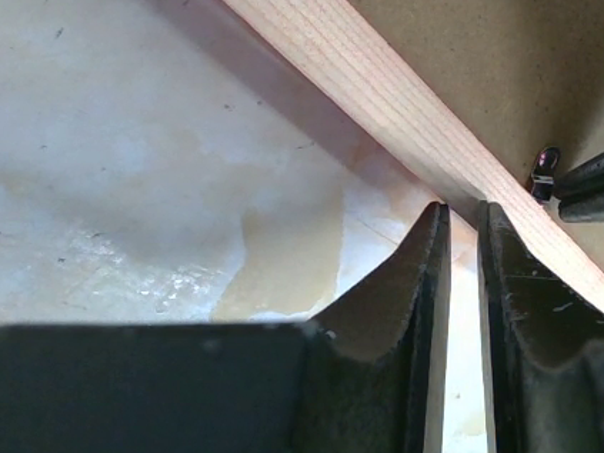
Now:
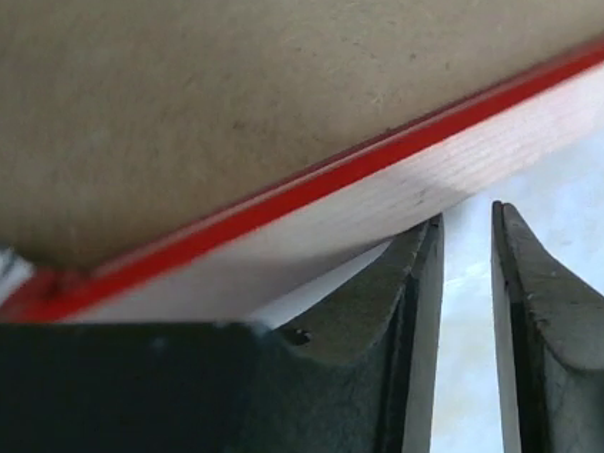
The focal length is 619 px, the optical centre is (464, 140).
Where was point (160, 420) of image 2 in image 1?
on the gripper
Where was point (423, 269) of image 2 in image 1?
on the gripper
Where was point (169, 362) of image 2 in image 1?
on the gripper
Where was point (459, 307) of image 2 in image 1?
out of view
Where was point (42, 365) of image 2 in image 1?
on the gripper
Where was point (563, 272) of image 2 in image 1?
on the gripper
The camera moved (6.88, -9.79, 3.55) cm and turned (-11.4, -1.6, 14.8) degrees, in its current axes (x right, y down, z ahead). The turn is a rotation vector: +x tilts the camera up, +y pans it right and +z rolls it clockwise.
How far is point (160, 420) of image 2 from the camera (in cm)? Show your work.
Match in image 1: it moves with the camera, so can't triangulate
Depth ≈ 3.0 cm
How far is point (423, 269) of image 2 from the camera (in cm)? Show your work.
Match in image 1: it moves with the camera, so can't triangulate
Depth ≈ 10.1 cm
